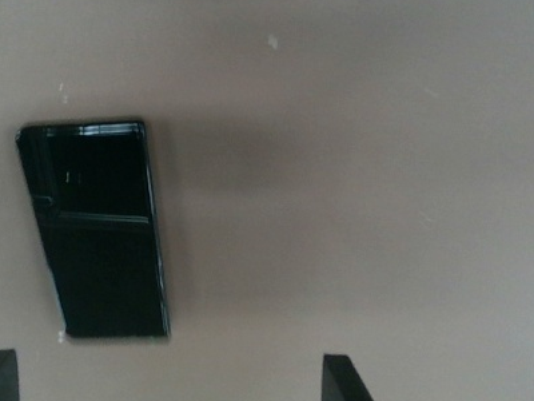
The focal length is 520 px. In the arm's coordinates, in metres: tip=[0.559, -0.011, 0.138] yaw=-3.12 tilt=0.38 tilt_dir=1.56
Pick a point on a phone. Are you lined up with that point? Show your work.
Phone: at (88, 175)
Spot straight below the gripper: (189, 159)
Gap right in the picture ≈ -0.056 m
Gap up in the picture ≈ -0.006 m
Picture right, in the arm's axes = (cos(yaw), sin(yaw)) = (cos(-3.12), sin(-3.12)) = (-1.000, -0.022)
Picture up, in the arm's axes = (-sin(yaw), cos(yaw)) = (0.022, -1.000)
Move = gap right × picture right + gap up × picture up = -0.056 × (-1.000, -0.022) + (-0.006) × (0.022, -1.000) = (0.056, 0.007) m
Target = tip + move = (0.559, -0.011) + (0.056, 0.007) = (0.615, -0.004) m
Distance to move = √(0.056² + 0.007²) = 0.056 m
Lined up (within 0.02 m)? 0.056 ≥ 0.02, so no
